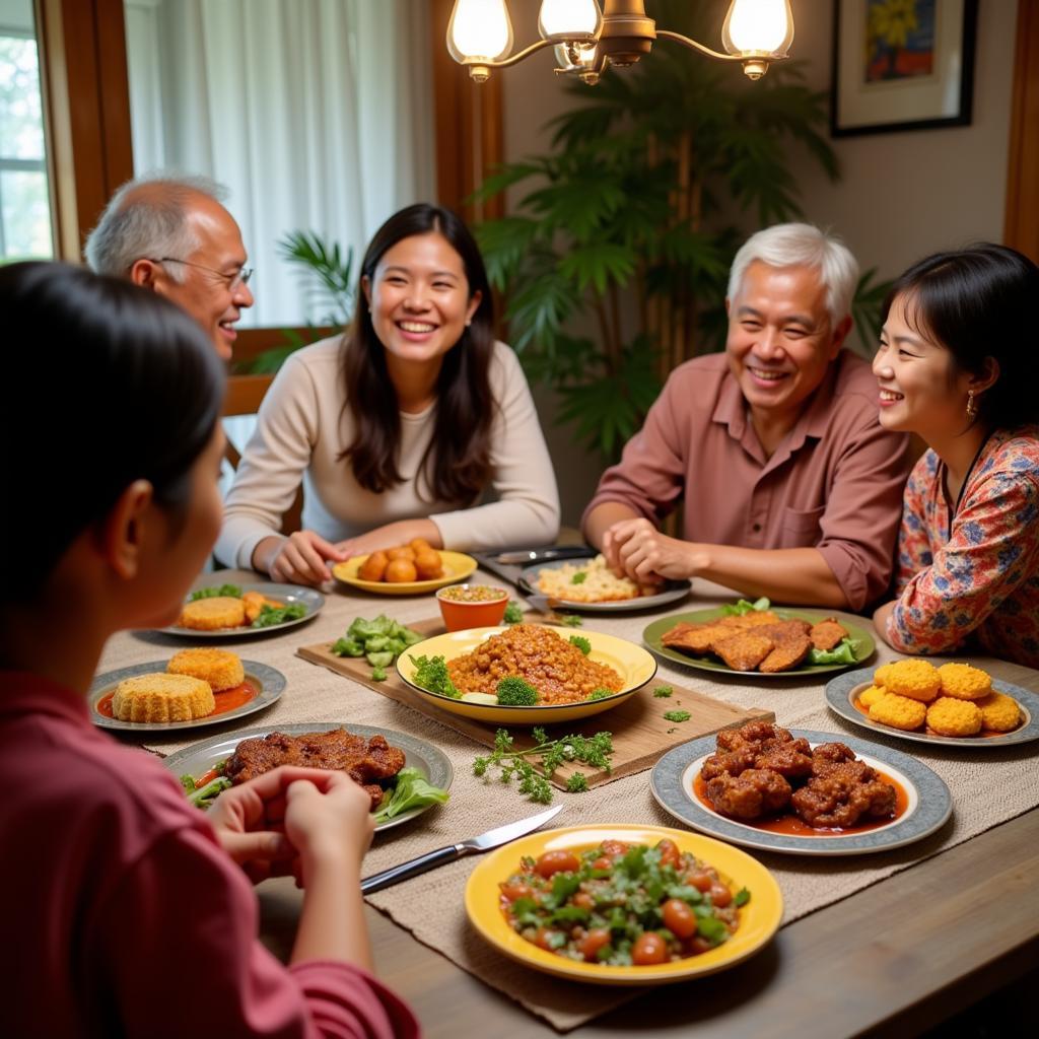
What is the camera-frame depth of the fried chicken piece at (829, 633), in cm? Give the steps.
Opposite edges: (810, 634), (848, 635)
True size across the view ≈ 6.2 cm
Size in pixels = √((848 - 810)² + (635 - 634)²) = 38 px
Focal length ≈ 1170 px
Distance = focal length × true size / size in pixels = 1170 × 6.2 / 38 = 190.9 cm
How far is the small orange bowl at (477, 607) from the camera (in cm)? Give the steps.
Opposite edges: (439, 608), (510, 599)
True size across the view ≈ 11.9 cm
Size in pixels = √((510 - 439)² + (608 - 599)²) = 72 px
Distance = focal length × true size / size in pixels = 1170 × 11.9 / 72 = 193.4 cm
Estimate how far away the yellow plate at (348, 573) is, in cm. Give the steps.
Opposite edges: (333, 577), (477, 567)
True size across the view ≈ 29.1 cm
Size in pixels = √((477 - 333)² + (577 - 567)²) = 144 px
Distance = focal length × true size / size in pixels = 1170 × 29.1 / 144 = 236.4 cm
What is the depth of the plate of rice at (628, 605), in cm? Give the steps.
Opposite edges: (519, 577), (687, 595)
True size across the view ≈ 32.3 cm
Size in pixels = √((687 - 519)² + (595 - 577)²) = 169 px
Distance = focal length × true size / size in pixels = 1170 × 32.3 / 169 = 223.6 cm
